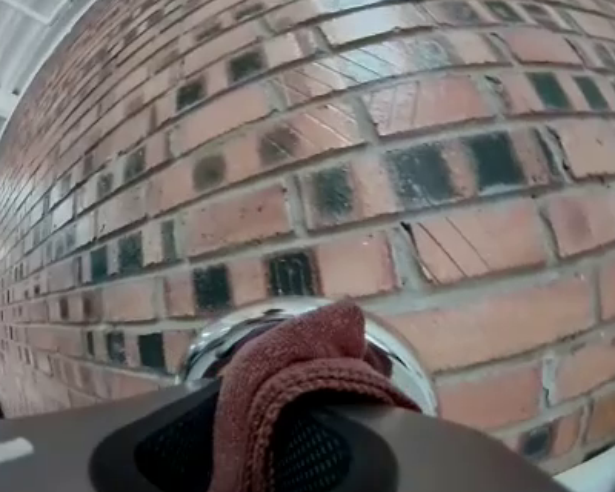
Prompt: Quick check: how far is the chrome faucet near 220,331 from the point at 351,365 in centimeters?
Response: Roughly 6.1 cm.

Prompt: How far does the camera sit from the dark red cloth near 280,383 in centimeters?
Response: Roughly 7.5 cm.

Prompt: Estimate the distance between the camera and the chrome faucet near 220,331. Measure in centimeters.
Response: Roughly 10.0 cm.

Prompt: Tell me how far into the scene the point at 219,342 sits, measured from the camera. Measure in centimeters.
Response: Roughly 10.0 cm.

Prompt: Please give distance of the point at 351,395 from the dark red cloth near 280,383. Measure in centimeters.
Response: Roughly 2.7 cm.

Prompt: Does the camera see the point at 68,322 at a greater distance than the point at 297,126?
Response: Yes.

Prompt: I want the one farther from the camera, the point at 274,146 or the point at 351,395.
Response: The point at 274,146.

